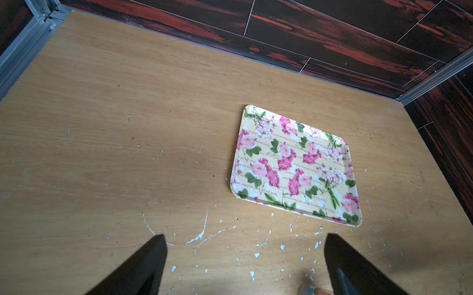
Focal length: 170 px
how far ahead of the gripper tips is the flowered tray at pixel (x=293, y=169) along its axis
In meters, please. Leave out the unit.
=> 0.243
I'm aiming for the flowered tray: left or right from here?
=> right
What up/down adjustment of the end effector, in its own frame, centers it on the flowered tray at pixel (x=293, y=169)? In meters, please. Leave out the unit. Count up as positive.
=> -0.113
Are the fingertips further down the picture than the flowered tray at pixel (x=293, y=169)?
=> yes
